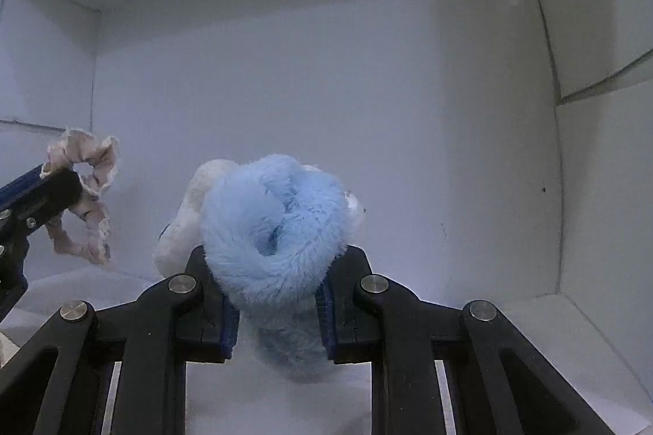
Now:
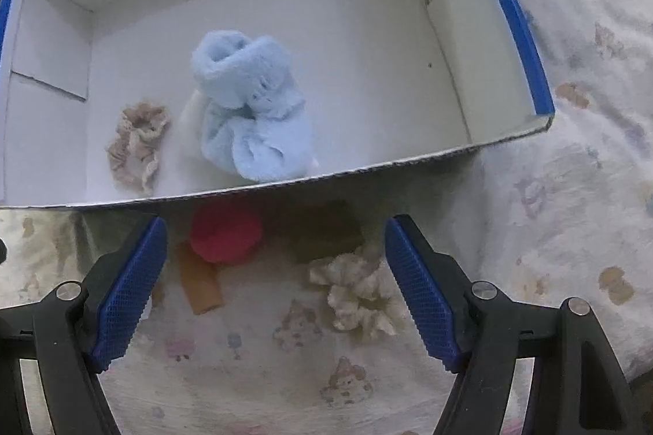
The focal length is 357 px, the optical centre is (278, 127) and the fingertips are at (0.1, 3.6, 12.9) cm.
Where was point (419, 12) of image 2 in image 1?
[545, 112]
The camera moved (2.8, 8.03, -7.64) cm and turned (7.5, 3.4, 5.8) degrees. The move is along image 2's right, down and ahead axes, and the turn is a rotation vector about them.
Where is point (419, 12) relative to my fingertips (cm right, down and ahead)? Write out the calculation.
Match in image 1: (545, 112)
Lens distortion: noticeable, but triangulation still works here
Without the rotation = (545, 112) rotated by (-7.5, -3.4, -5.8) degrees = (513, 134)
Parallax in y = 134 - 12 = 122 px
Pixels from centre = 134 - 127 = 7 px
Depth = (focal length * move down - pixels from centre * move ahead) / parallax = (357 * 8.03 - 7 * (-7.64)) / 122 = (2866.71 - (-53.48)) / 122 = 2920.19 / 122 = 23.9 cm
Right of the camera: about 10.4 cm
Down from the camera: about -8.5 cm
Offset = (right, down, depth) - fingertips = (10.4, -8.5, 23.9) - (0.1, 3.6, 12.9) = (10.3, -12.1, 11.0) cm
If I closed now, would that point be between the fingertips? no
